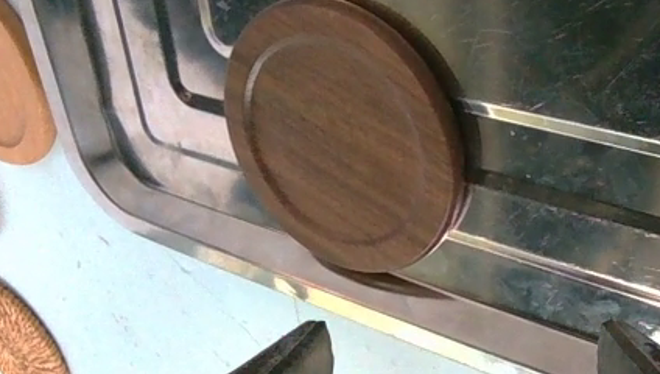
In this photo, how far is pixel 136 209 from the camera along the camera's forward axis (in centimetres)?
30.4

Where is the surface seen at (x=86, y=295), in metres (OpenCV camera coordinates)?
(-0.128, 0.059, 0.387)

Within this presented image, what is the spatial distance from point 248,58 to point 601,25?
0.11m

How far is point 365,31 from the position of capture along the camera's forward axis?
19.2 centimetres

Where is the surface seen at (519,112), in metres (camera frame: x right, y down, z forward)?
(0.052, -0.020, 0.180)

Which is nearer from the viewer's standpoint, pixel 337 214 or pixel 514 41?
pixel 514 41

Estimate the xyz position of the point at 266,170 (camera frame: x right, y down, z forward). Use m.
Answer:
(-0.020, -0.005, 0.242)

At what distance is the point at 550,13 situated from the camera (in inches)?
6.47

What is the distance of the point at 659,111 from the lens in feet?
0.51

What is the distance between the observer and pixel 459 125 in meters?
0.19

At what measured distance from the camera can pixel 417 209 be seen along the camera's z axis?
0.21 metres

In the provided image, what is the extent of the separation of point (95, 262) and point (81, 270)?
0.02 metres

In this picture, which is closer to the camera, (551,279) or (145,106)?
(551,279)

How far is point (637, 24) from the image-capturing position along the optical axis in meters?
0.15

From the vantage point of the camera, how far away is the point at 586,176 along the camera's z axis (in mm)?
175

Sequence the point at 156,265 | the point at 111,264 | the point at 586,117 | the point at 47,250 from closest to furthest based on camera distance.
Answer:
the point at 586,117
the point at 156,265
the point at 111,264
the point at 47,250

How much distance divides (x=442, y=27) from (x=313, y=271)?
10.9cm

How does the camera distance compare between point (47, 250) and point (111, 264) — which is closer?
point (111, 264)

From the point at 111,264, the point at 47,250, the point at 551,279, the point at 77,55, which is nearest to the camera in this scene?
the point at 551,279

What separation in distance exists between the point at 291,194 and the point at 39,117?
0.462 feet

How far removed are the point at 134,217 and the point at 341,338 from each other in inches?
4.01

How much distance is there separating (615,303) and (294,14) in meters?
0.13

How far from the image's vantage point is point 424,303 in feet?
0.75
